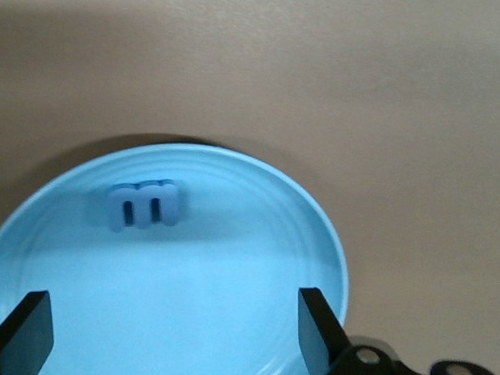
Please estimate the fingertips' distance from the blue plate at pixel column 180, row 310. (Unit: mm) Number only.
82
